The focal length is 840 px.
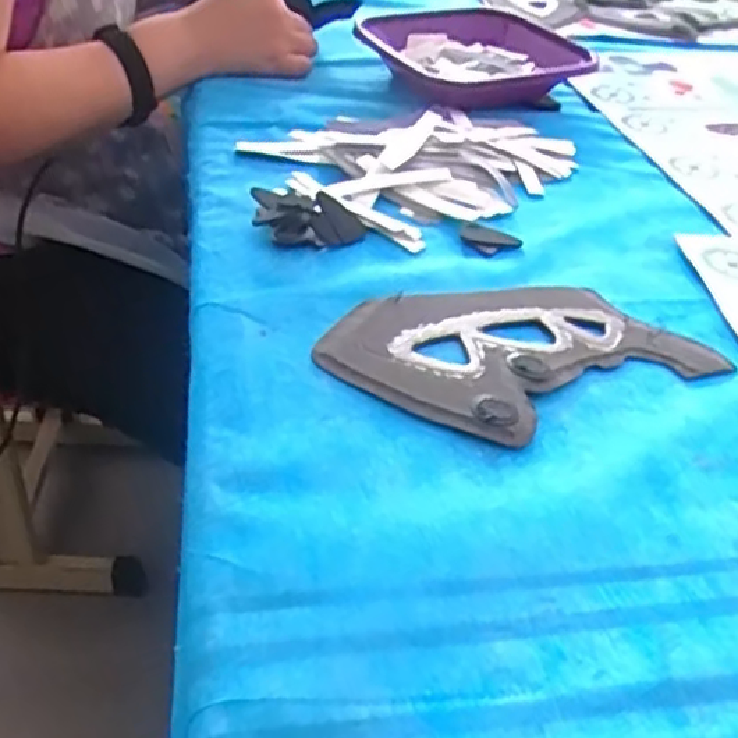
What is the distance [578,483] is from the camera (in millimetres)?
394

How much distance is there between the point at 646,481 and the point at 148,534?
1026 mm

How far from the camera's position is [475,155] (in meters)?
0.634

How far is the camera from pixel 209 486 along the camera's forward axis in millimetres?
379

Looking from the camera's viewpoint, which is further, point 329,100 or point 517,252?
point 329,100

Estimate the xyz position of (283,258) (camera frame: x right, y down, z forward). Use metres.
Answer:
(-0.054, -0.070, 0.529)

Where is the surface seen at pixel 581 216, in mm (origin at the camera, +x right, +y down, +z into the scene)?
(152, -109, 605)

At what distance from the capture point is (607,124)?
2.411 feet

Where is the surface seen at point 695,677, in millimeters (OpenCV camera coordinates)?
(125, 118, 323)

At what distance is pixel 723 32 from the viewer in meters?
0.964

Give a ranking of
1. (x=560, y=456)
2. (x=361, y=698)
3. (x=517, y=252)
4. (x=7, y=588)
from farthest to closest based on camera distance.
1. (x=7, y=588)
2. (x=517, y=252)
3. (x=560, y=456)
4. (x=361, y=698)

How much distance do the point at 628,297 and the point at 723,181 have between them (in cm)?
21.2

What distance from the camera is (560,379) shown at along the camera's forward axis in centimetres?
45.0

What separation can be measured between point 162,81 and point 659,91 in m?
0.473

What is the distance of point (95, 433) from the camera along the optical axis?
139.8cm

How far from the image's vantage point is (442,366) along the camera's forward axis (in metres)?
0.447

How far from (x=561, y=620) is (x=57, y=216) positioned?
668 millimetres

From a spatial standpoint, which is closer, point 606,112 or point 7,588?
point 606,112

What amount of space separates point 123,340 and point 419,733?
638 mm

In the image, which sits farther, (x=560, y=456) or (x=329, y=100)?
(x=329, y=100)

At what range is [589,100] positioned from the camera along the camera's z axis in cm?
77.4

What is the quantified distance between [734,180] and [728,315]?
0.208 meters

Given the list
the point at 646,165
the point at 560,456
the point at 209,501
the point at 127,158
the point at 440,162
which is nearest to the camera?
the point at 209,501
